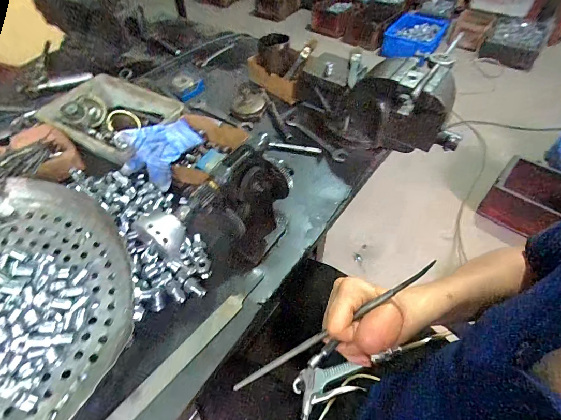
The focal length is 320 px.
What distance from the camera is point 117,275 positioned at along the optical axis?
0.419m

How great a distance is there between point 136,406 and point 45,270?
0.205 m

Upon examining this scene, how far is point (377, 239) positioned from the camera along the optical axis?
3.995 feet

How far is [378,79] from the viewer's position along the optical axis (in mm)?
545

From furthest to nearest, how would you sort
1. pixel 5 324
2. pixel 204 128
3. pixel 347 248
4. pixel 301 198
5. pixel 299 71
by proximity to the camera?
pixel 347 248, pixel 299 71, pixel 204 128, pixel 301 198, pixel 5 324

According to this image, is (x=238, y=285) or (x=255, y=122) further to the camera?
(x=255, y=122)

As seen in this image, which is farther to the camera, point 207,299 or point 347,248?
point 347,248

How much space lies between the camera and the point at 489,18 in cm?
204.9

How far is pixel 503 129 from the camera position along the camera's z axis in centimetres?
166.0

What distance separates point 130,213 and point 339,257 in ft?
2.758

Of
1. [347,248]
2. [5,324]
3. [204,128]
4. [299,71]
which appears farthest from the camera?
[347,248]

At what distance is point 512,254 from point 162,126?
589 millimetres

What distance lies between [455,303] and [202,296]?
31.6cm

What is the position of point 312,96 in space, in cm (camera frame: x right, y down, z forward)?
(6.8, -23.8, 66.5)

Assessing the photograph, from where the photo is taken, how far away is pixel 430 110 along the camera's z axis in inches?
22.01

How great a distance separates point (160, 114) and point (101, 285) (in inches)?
15.64

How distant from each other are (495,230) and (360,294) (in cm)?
124.6

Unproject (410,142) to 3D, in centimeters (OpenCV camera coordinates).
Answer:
(25.6, -13.3, 62.2)

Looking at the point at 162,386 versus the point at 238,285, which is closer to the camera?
the point at 162,386

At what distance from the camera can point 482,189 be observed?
1.747m

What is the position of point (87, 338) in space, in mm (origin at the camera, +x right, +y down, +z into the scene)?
(-227, 152, 373)

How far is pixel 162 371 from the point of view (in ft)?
1.295

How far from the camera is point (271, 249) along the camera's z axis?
1.637 ft
